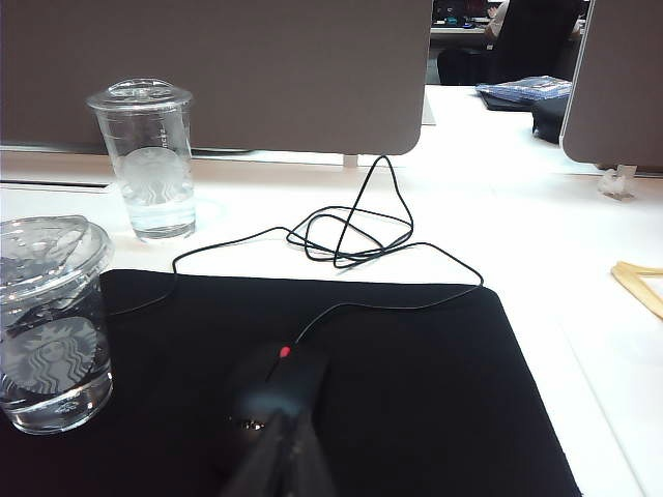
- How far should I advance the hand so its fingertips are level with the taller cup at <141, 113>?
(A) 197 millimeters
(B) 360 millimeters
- (B) 360 millimeters
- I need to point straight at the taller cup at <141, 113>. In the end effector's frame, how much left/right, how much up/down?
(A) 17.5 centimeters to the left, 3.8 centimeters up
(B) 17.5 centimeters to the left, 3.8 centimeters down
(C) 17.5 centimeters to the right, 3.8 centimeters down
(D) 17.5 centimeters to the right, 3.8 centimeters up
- (B) 17.5 centimeters to the left, 3.8 centimeters down
